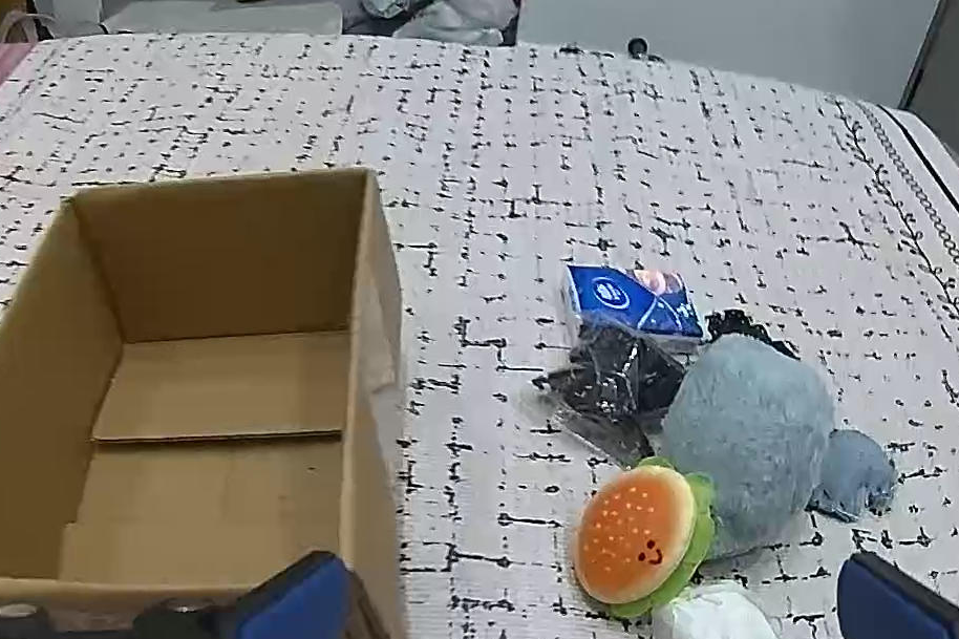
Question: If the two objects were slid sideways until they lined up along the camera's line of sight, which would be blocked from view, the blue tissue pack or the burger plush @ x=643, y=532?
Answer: the blue tissue pack

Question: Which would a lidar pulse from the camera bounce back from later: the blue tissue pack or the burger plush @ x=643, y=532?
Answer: the blue tissue pack

